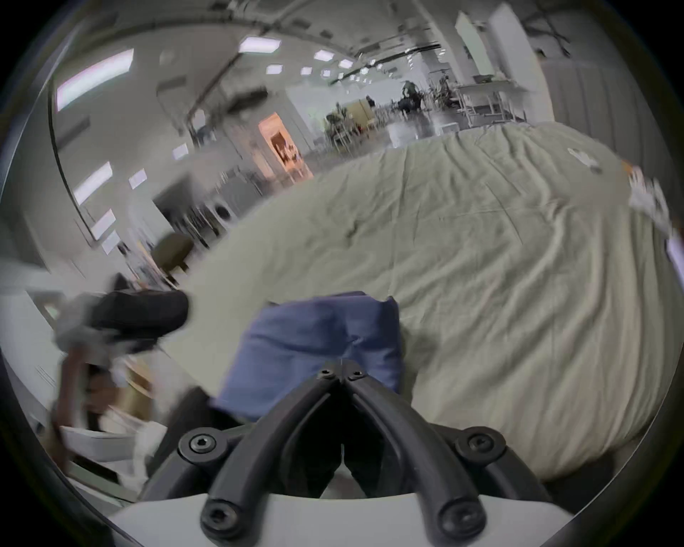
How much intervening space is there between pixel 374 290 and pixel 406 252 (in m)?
0.078

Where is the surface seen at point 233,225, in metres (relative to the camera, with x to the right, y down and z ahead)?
(-1.641, -0.718, 2.705)

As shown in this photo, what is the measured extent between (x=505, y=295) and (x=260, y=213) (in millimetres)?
1140

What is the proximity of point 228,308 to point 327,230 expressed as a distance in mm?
305

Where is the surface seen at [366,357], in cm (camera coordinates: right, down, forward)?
(2.1, 7.5, 17.0)

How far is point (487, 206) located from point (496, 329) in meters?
0.222

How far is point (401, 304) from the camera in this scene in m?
0.234

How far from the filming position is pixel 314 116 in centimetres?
572.8

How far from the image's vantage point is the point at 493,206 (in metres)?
0.263

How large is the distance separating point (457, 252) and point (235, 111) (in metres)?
8.151

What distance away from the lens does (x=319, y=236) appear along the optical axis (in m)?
0.460

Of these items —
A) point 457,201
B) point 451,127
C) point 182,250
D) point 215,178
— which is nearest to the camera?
point 457,201

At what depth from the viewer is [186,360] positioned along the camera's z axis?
0.374m

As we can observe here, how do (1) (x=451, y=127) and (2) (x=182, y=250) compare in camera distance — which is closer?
(2) (x=182, y=250)

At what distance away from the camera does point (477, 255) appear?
224 millimetres

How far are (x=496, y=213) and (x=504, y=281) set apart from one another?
137 mm

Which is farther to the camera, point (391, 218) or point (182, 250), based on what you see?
point (182, 250)

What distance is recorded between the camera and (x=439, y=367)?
0.164m

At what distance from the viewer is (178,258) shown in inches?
47.43

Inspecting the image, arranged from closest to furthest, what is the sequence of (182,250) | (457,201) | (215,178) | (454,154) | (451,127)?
(457,201) < (454,154) < (182,250) < (451,127) < (215,178)

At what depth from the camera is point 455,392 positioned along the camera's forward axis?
14.1 cm

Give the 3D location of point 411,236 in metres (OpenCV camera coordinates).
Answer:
(0.111, -0.059, 0.309)

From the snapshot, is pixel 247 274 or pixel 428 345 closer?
pixel 428 345
